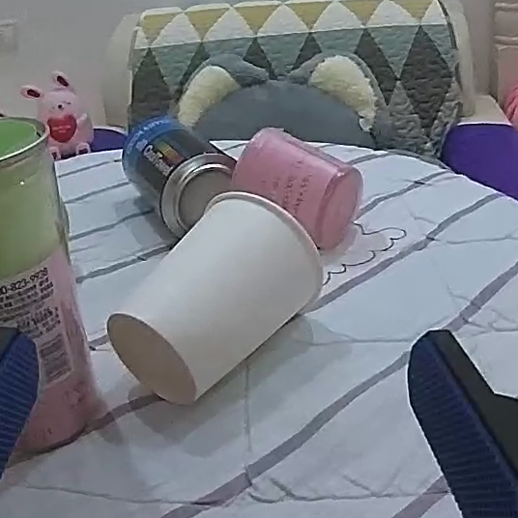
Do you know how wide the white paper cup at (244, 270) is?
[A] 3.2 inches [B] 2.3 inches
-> [B]
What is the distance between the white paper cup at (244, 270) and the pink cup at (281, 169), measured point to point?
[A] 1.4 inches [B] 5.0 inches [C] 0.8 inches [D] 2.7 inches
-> [B]
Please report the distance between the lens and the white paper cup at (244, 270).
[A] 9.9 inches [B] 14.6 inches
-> [A]
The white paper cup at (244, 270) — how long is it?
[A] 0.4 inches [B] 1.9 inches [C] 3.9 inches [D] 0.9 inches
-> [C]
